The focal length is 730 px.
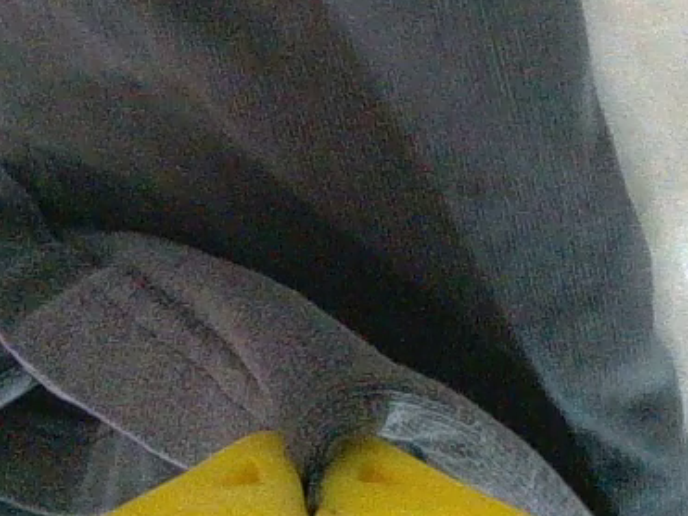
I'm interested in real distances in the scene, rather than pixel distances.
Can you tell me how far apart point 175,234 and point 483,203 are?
0.259ft

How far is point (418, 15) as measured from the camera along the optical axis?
0.119 metres

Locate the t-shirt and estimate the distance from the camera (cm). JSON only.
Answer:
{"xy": [234, 71], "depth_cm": 14.1}

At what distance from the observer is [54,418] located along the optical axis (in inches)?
7.90

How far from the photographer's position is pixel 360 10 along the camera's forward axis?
0.122 metres

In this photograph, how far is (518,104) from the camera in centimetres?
12.2

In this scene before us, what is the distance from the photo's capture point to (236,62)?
14.0cm

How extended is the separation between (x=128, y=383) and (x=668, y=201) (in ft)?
0.343

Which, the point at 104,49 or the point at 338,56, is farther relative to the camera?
the point at 104,49

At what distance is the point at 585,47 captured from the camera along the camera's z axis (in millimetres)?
118

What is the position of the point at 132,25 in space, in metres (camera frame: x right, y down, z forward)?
(-0.043, -0.047, 0.142)

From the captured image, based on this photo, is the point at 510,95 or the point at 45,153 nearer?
the point at 510,95

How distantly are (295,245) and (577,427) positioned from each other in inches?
2.69

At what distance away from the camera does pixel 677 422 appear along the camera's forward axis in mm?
151

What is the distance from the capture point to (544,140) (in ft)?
0.408

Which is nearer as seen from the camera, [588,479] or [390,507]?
[390,507]

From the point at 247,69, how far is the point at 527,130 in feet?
0.178

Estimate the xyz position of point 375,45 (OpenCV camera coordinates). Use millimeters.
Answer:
(5, -37, 124)
